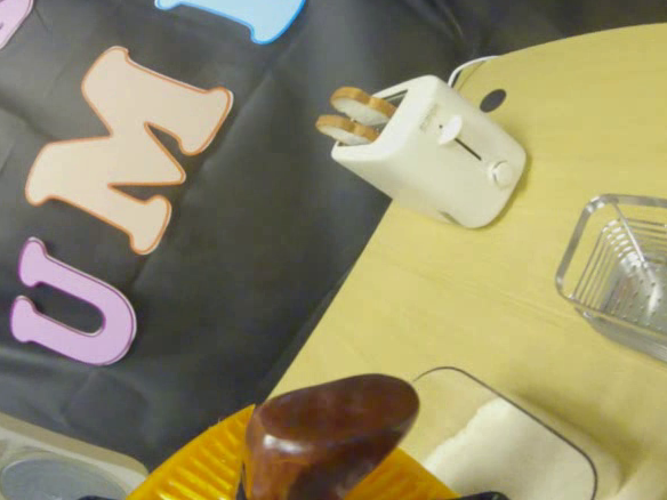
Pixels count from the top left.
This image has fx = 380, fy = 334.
Q: What's the depth of the white toaster @ 427,146 in this frame?
A: 34.8 centimetres
Q: Please tell me the depth of the wooden spoon @ 324,430 as seen from the camera.
A: 5.9 centimetres
Q: From this vantage point, how far off is pixel 311,311?
A: 76.0 centimetres
Q: Report the depth value at pixel 250,314.
A: 72.6 centimetres
Q: From this vantage point, how far off is pixel 487,250?
A: 41.8 centimetres
Q: What is the true 3D distance from pixel 250,314 to the white toaster @ 427,146?
A: 53.4 centimetres
